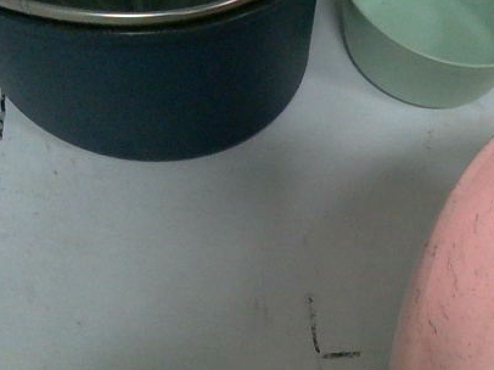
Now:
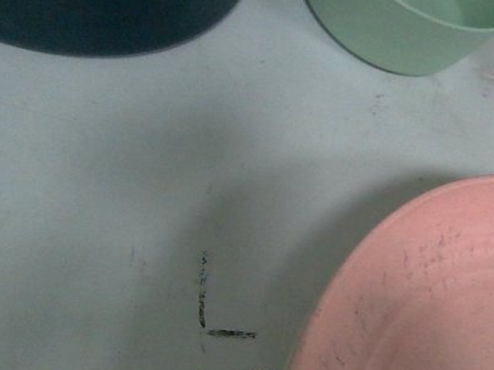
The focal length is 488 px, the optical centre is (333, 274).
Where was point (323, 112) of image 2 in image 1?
[384, 157]
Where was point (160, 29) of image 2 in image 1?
[247, 123]
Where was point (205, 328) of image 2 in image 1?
[319, 353]
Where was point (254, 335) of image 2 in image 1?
[359, 353]
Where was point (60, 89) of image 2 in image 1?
[182, 185]
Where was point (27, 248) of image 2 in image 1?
[183, 311]
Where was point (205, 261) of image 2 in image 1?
[311, 299]
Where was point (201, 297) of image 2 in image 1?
[313, 329]
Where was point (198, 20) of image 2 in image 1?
[274, 107]
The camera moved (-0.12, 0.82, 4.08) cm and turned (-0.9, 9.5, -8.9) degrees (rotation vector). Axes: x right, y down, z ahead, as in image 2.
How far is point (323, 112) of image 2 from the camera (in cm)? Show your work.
In image 1: (384, 157)
Lens distortion: small
Without the rotation = (384, 157) rotated by (0.9, -9.5, 8.9) degrees = (321, 153)
Shift in y = 153 − 112 = 41 px
Pixels from centre = 153 − 274 = -121 px
Depth = (focal length × move down − pixels from centre × move ahead) / shift = (488 × 0.82 − (-121) × 4.08) / 41 = (400.16 − (-493.68)) / 41 = 893.84 / 41 = 21.8 cm
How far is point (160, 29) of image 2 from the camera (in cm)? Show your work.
In image 1: (247, 123)
Lens distortion: small
Without the rotation = (247, 123) rotated by (0.9, -9.5, 8.9) degrees = (187, 90)
Shift in y = 90 − 29 = 61 px
Pixels from centre = 90 − 274 = -184 px
Depth = (focal length × move down − pixels from centre × move ahead) / shift = (488 × 0.82 − (-184) × 4.08) / 61 = (400.16 − (-750.72)) / 61 = 1150.88 / 61 = 18.9 cm
